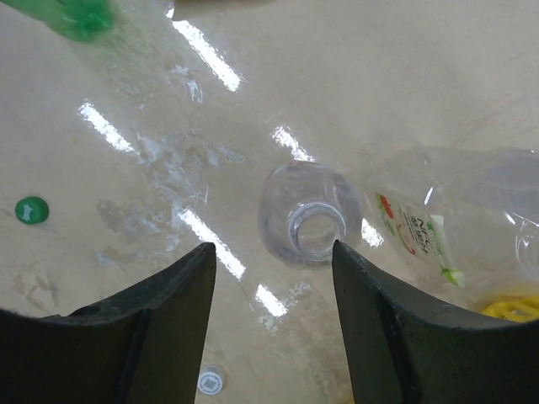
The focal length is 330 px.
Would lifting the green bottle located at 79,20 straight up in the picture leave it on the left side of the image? yes
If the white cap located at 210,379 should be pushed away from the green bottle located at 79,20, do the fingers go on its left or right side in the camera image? left
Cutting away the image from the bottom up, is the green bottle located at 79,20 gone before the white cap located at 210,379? no
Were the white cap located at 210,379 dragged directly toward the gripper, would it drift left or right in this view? right
